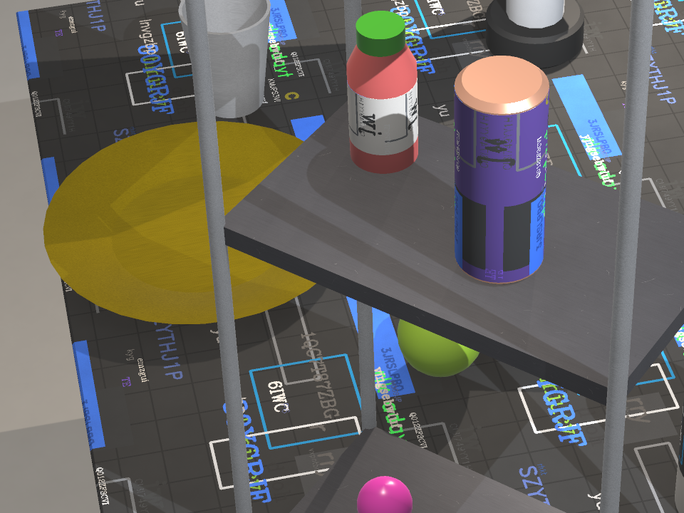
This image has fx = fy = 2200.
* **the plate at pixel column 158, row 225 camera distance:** 6 feet
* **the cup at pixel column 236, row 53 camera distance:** 6 feet
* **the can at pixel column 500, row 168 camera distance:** 4 feet
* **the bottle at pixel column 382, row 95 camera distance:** 4 feet
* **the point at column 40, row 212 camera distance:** 11 feet
